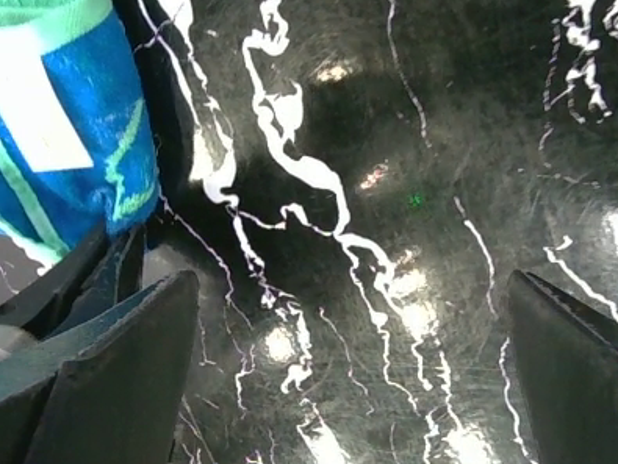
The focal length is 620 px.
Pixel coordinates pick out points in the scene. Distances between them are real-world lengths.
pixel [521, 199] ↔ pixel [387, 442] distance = 5.6 inches.
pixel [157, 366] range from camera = 4.9 inches.
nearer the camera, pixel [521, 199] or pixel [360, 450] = Pixel [521, 199].
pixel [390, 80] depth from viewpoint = 8.9 inches.
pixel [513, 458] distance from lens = 10.7 inches.
